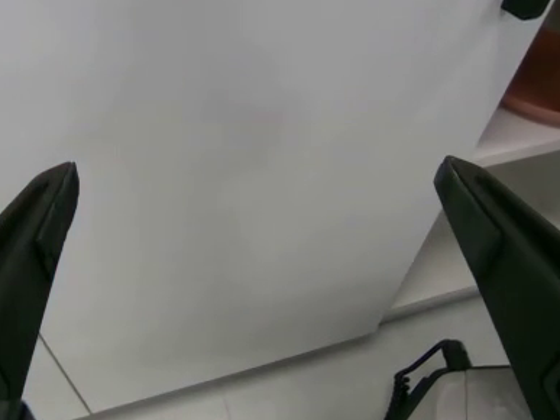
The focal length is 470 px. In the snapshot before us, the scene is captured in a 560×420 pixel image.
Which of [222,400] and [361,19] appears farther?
[222,400]

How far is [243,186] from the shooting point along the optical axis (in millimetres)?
313

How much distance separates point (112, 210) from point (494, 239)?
0.233 m

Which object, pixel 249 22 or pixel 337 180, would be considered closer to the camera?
pixel 249 22

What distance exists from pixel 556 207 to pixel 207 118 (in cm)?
71.5

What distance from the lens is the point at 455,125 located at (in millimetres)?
350

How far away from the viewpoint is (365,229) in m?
0.419

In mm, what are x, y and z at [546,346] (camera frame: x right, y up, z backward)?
(49, -25, -93)

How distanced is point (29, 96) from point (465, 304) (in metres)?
0.770

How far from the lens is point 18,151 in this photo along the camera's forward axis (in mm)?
229

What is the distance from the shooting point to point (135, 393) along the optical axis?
516mm

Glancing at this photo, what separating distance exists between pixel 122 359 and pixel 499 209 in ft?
1.352

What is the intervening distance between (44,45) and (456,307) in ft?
2.525

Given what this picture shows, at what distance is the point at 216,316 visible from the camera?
1.442ft

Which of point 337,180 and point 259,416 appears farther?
point 259,416

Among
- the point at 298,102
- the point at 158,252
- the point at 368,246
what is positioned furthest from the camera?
the point at 368,246

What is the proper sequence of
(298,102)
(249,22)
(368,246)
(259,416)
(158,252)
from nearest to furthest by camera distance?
1. (249,22)
2. (298,102)
3. (158,252)
4. (368,246)
5. (259,416)

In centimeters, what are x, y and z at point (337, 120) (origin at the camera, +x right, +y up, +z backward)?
(3.5, 5.5, -29.8)

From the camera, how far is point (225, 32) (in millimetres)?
222

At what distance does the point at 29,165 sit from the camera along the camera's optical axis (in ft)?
0.783

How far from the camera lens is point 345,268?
46.3cm

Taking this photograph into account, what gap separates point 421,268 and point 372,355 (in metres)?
0.155

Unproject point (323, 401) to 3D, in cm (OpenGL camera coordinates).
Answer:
(6.1, -27.4, -68.9)
